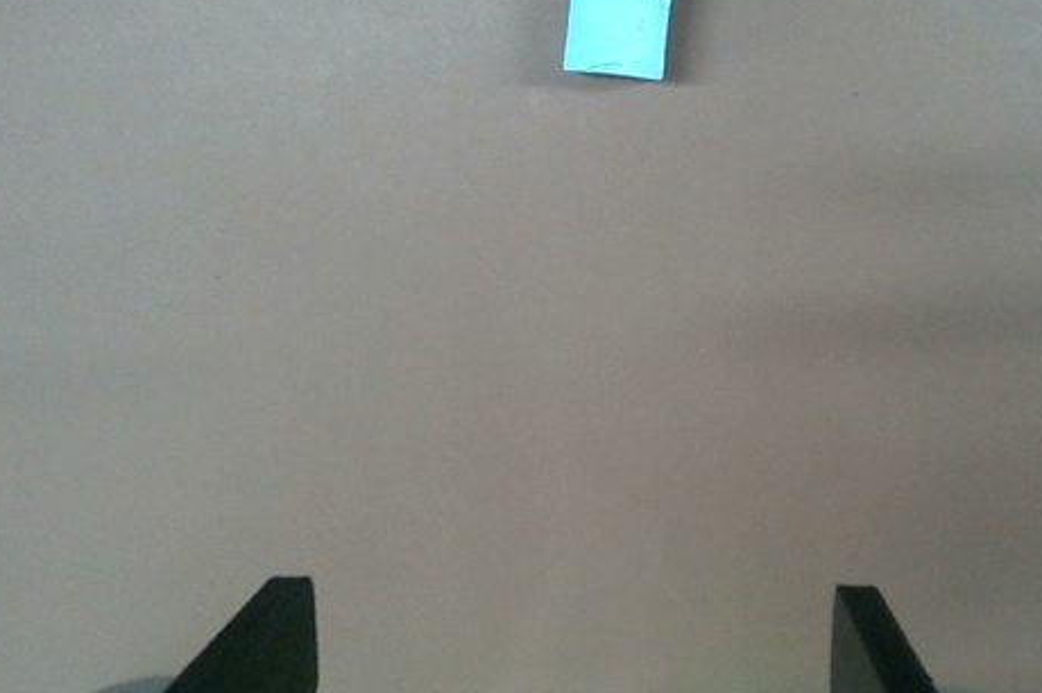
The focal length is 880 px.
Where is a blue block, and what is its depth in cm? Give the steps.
Position in the image: (619, 10)
Endpoints: (569, 20), (666, 29)
Span in pixels = sqrt((666 - 569)^2 + (29 - 20)^2) = 97 px
Actual span ≈ 5.9 cm
Depth = focal length * actual span / span in pixels = 880 * 5.9 / 97 = 53.5 cm
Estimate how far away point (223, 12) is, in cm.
58.5
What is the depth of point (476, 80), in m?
0.59
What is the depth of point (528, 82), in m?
0.59
